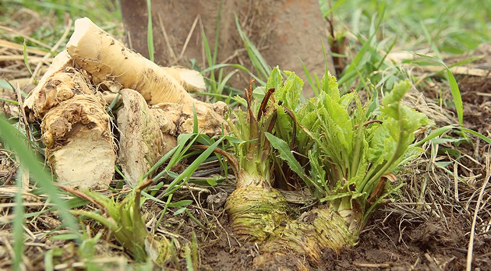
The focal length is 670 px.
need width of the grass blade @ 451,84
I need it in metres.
0.007
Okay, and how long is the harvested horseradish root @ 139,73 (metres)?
0.156
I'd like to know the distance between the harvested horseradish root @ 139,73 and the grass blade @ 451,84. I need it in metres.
0.285
